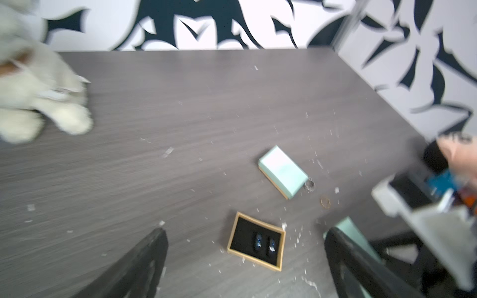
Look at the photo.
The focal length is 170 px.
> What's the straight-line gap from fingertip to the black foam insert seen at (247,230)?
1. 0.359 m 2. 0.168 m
2
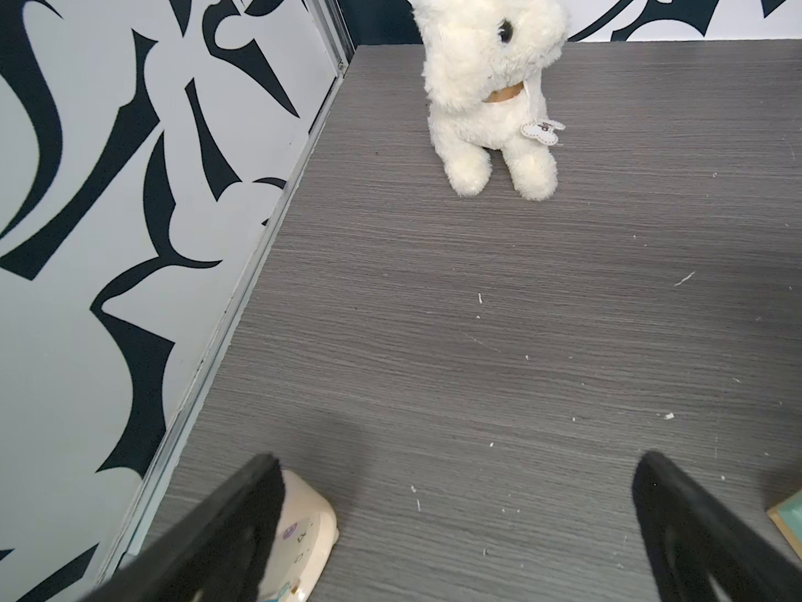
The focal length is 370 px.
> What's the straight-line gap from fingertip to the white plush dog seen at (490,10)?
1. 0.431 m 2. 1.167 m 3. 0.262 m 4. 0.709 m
3
